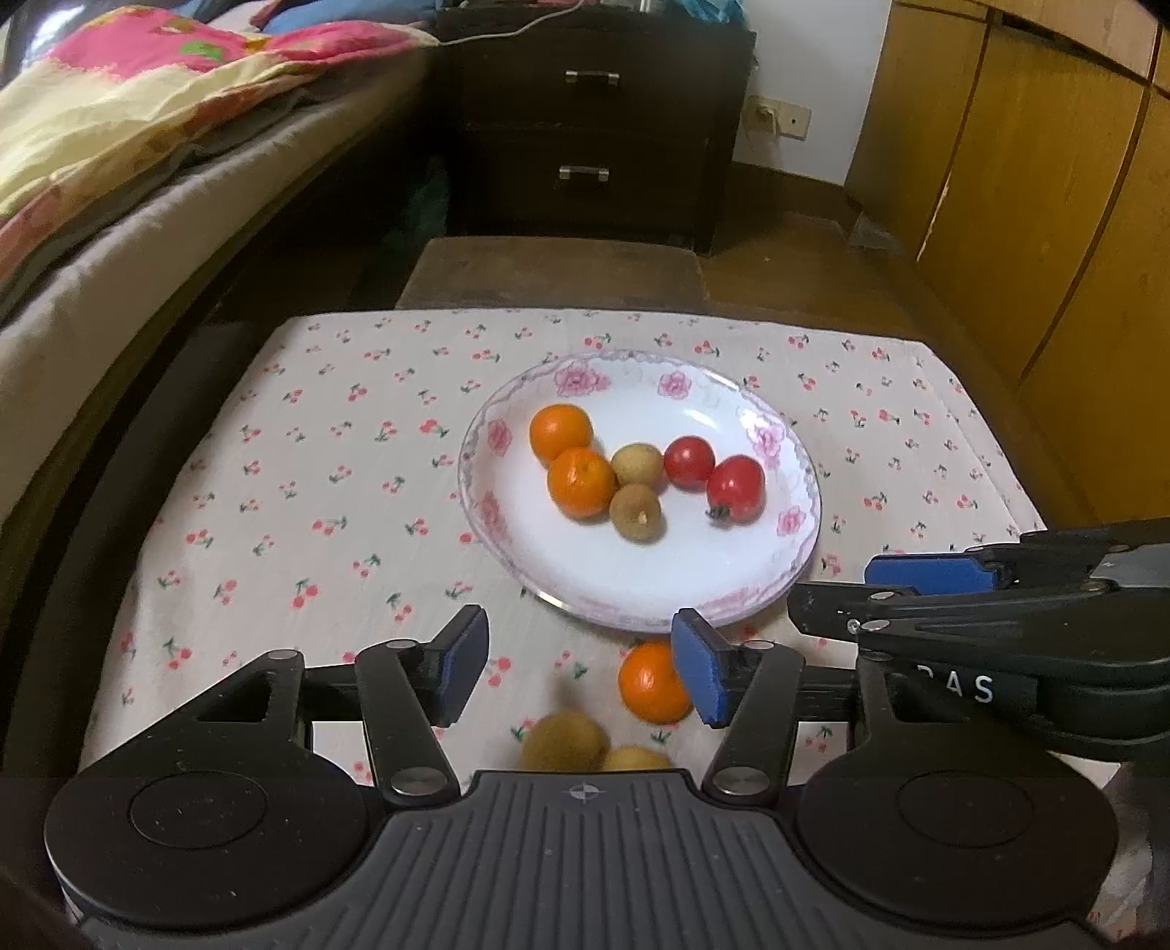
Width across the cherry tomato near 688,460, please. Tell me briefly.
I'd say 2.6 centimetres.
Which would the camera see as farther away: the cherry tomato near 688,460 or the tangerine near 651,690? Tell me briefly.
It's the cherry tomato.
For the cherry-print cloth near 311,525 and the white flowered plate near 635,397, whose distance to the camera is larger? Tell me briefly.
The white flowered plate is the more distant one.
